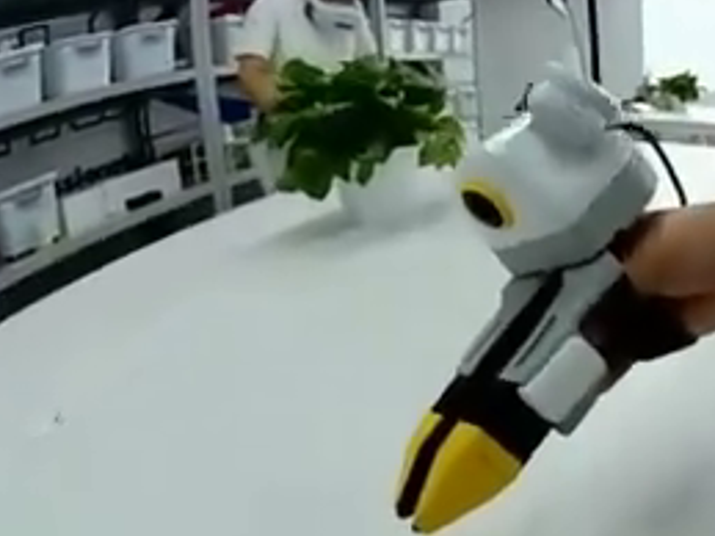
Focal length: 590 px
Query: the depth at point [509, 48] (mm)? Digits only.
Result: 5489
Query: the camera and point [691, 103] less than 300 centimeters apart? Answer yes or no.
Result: no
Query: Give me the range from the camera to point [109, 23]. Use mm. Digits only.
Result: 2687
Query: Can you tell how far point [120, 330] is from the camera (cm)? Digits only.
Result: 77.5
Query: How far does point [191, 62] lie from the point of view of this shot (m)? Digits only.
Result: 2.730
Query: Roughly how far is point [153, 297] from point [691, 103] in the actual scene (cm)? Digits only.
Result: 468.7
